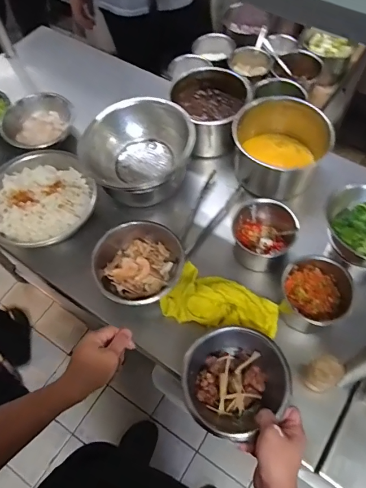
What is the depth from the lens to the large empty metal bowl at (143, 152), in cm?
81.0
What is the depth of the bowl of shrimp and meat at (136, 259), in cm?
73.4
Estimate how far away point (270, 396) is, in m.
0.580
